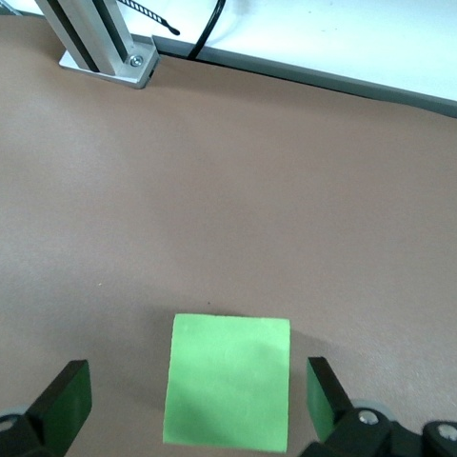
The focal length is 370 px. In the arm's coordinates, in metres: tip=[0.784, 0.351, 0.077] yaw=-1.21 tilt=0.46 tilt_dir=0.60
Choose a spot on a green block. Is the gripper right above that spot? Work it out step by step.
Green block: at (228, 393)
Going straight down, the gripper lands at: (204, 363)
Offset right in the image ≈ 0.011 m
Offset up in the image ≈ -0.013 m
Image right, in the arm's axes = (cos(yaw), sin(yaw)) = (cos(-1.21), sin(-1.21)) = (0.353, -0.936)
Image up, in the arm's axes = (-sin(yaw), cos(yaw)) = (0.936, 0.353)
Move = offset right × image right + offset up × image up = 0.011 × (0.353, -0.936) + (-0.013) × (0.936, 0.353) = (-0.008, -0.015) m
Target = tip + move = (0.784, 0.351) + (-0.008, -0.015) = (0.776, 0.336) m
Length of the move = √((-0.008)² + (-0.015)²) = 0.017 m
Lined up (within 0.02 m)? 0.017 < 0.02, so yes
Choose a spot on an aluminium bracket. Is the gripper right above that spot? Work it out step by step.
Aluminium bracket: at (104, 48)
Going straight down, the gripper lands at: (204, 363)
Offset right in the image ≈ -0.085 m
Offset up in the image ≈ 0.233 m
Image right, in the arm's axes = (cos(yaw), sin(yaw)) = (cos(-1.21), sin(-1.21)) = (0.353, -0.936)
Image up, in the arm's axes = (-sin(yaw), cos(yaw)) = (0.936, 0.353)
Move = offset right × image right + offset up × image up = -0.085 × (0.353, -0.936) + 0.233 × (0.936, 0.353) = (0.188, 0.162) m
Target = tip + move = (0.784, 0.351) + (0.188, 0.162) = (0.972, 0.513) m
Length of the move = √(0.188² + 0.162²) = 0.248 m
Lined up (within 0.02 m)? 0.248 ≥ 0.02, so no
